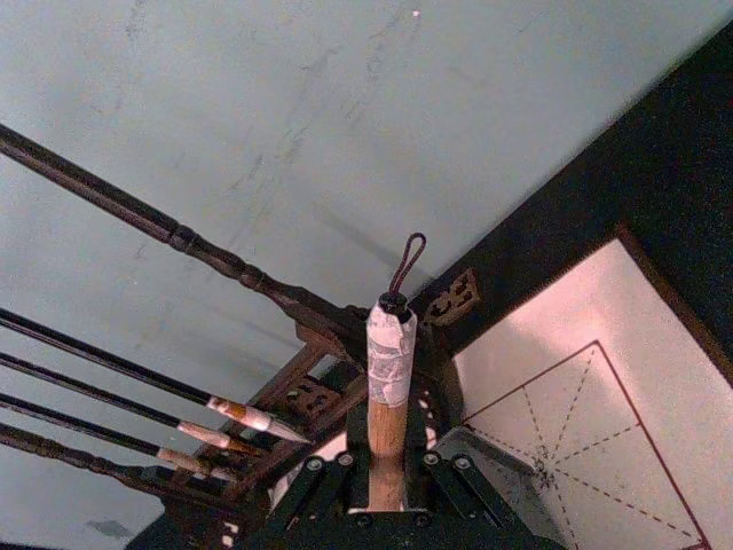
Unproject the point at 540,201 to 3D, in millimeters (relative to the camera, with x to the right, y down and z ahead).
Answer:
(134, -57, 342)

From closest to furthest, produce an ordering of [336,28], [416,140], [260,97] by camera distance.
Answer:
1. [336,28]
2. [260,97]
3. [416,140]

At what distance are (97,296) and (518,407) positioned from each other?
0.379 meters

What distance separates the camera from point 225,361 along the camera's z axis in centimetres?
48.6

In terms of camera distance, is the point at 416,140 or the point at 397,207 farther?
the point at 397,207

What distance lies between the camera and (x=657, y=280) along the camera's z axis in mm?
226

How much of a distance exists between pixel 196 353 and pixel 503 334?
326 mm

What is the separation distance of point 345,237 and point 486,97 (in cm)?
15.4

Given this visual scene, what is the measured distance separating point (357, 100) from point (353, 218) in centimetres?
9.7

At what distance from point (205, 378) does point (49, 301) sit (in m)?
0.171

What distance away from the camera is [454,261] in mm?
403

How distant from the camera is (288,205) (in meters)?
0.362

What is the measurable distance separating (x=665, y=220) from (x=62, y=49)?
1.232 ft

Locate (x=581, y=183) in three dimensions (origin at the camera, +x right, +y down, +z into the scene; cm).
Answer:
(15.3, -6.4, 31.5)

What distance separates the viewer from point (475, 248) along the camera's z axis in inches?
14.98

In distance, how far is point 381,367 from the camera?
0.137 meters

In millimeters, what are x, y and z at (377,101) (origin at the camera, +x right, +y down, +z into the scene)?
(9, -120, 309)

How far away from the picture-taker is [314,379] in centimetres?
30.6

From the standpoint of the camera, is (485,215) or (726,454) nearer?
(726,454)

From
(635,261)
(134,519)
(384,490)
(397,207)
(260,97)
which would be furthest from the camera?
(134,519)

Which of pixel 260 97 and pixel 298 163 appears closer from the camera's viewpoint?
pixel 260 97

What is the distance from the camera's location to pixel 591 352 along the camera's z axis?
242 mm

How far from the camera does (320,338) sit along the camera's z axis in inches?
10.65
